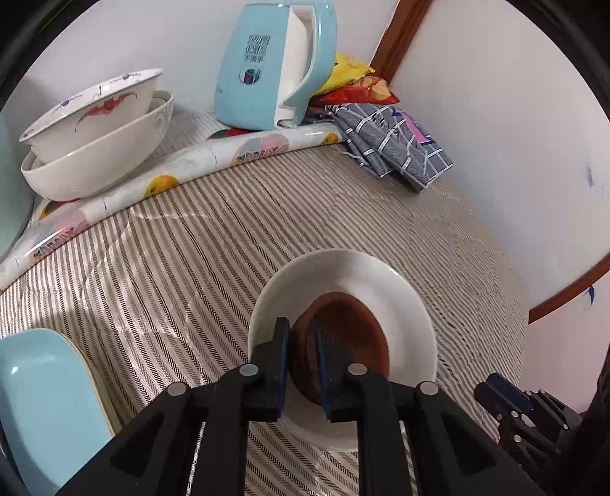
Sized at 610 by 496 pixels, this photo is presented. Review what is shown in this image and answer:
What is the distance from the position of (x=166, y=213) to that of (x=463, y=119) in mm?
659

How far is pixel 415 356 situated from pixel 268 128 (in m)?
0.31

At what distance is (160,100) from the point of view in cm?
17.9

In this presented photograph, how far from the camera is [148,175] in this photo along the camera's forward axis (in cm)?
17.9

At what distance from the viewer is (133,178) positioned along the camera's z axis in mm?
174

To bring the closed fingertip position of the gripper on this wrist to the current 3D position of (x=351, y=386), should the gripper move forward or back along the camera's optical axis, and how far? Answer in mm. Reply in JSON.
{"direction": "back", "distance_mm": 61}

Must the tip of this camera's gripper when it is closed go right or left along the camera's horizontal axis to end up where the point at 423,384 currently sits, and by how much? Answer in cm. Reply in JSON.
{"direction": "right", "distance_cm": 4.3}

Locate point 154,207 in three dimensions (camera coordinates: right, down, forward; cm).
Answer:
(-14.1, -5.5, 19.0)

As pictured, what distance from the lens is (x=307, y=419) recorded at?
0.344 ft

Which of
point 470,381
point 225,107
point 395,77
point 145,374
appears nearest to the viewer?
point 145,374

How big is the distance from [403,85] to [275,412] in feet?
2.45

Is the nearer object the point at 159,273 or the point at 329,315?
the point at 329,315

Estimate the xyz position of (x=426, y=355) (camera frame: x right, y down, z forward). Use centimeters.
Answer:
(8.3, 6.0, 13.1)

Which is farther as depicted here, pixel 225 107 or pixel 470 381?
pixel 225 107

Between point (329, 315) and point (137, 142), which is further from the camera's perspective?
point (137, 142)

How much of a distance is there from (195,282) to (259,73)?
255mm

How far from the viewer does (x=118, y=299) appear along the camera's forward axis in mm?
141

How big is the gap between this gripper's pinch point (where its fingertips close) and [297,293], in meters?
0.02

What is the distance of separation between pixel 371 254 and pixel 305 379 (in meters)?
0.17

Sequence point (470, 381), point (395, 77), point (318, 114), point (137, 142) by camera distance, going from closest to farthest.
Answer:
point (137, 142) < point (470, 381) < point (318, 114) < point (395, 77)

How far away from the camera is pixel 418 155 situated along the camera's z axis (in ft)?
1.18

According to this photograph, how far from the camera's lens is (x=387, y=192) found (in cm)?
31.1

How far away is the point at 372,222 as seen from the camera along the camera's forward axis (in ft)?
0.86

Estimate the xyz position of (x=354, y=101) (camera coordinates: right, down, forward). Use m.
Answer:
(0.100, -0.305, 0.352)

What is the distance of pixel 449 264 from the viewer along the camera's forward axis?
273mm

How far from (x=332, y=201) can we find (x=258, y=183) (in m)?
0.09

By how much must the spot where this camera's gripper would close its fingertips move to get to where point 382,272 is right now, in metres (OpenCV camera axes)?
(0.056, -0.030, 0.025)
